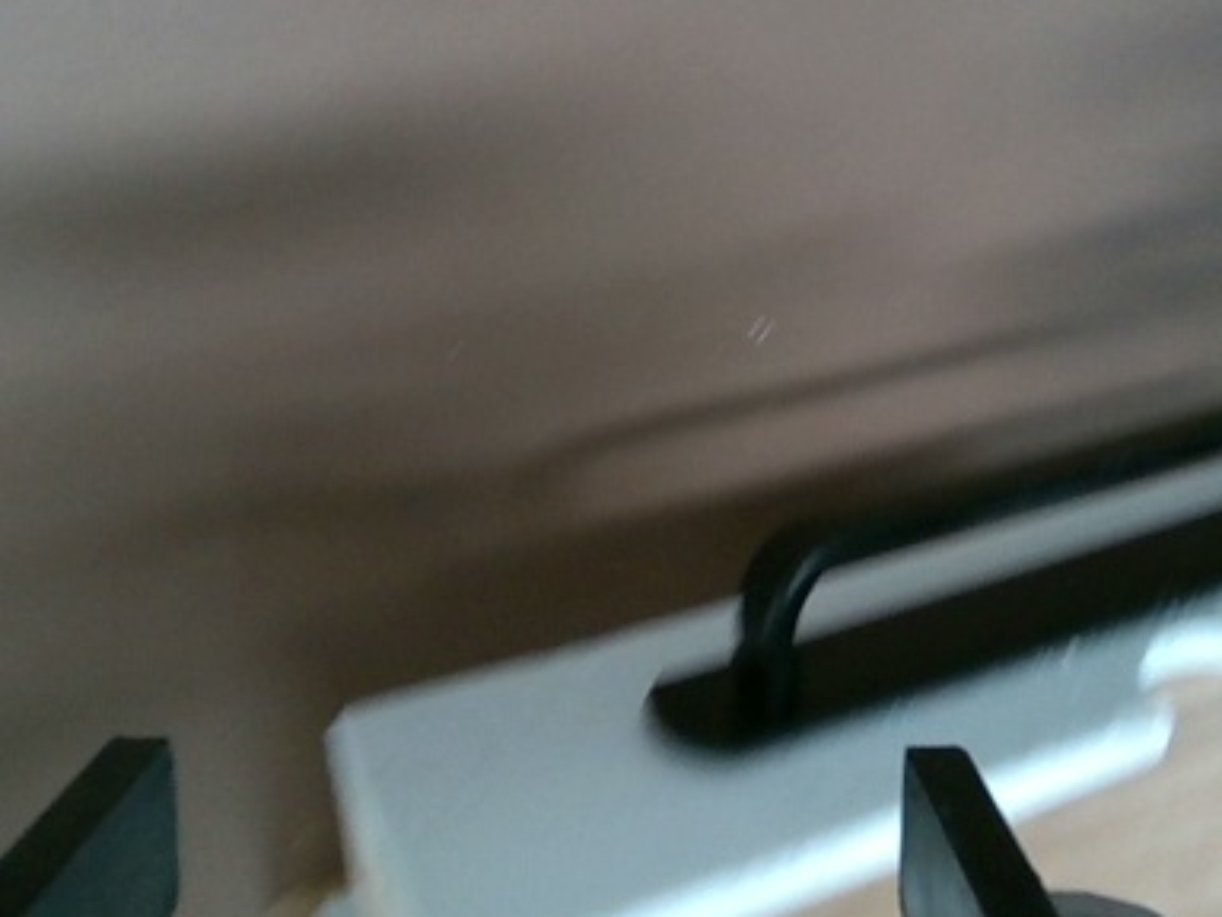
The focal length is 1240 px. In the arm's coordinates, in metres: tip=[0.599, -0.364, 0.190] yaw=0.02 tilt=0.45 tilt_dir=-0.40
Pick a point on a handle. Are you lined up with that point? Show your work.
Handle: at (790, 561)
Where the gripper would land: (288, 356)
Offset right in the image: about 0.080 m
Offset up in the image: about -0.020 m
Image right, in the arm's axes = (cos(yaw), sin(yaw)) = (cos(0.02), sin(0.02)) = (1.000, 0.020)
Image up, in the arm's axes = (-sin(yaw), cos(yaw)) = (-0.020, 1.000)
Move = offset right * image right + offset up * image up = 0.080 * (1.000, 0.020) + (-0.020) * (-0.020, 1.000) = (0.080, -0.018) m
Target = tip + move = (0.599, -0.364) + (0.080, -0.018) = (0.679, -0.382) m
Length of the move = sqrt(0.080^2 + (-0.018)^2) = 0.082 m
Lined up (within 0.02 m)? 0.082 >= 0.02, so no
